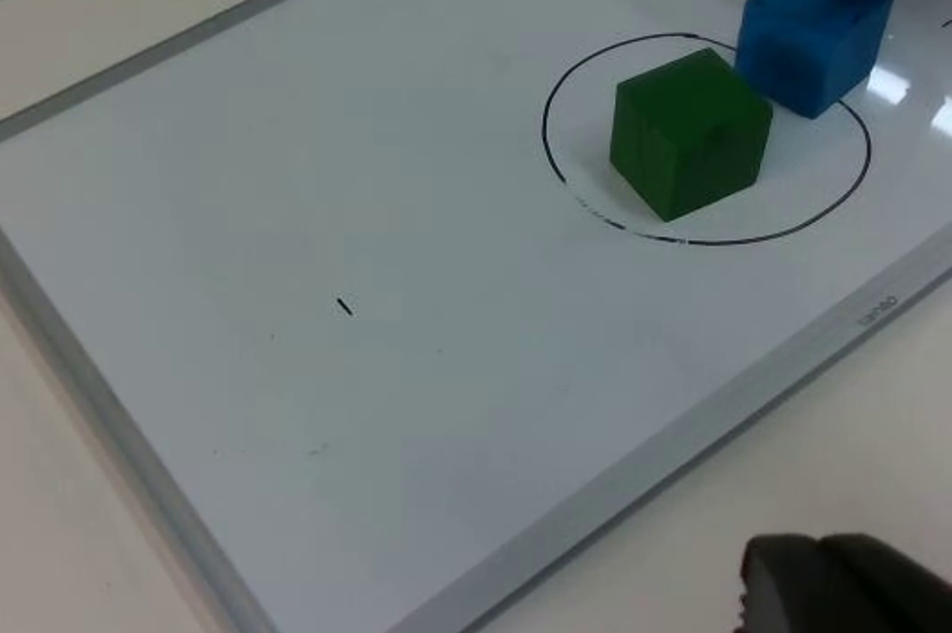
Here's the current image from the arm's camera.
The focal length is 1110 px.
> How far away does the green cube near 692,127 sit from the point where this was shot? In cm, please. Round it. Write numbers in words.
Forty-eight centimetres.
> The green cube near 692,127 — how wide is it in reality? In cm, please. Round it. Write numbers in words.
Seven centimetres.
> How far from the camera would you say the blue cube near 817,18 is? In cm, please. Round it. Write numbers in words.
Fifty-two centimetres.
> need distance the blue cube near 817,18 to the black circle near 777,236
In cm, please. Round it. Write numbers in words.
Ten centimetres.
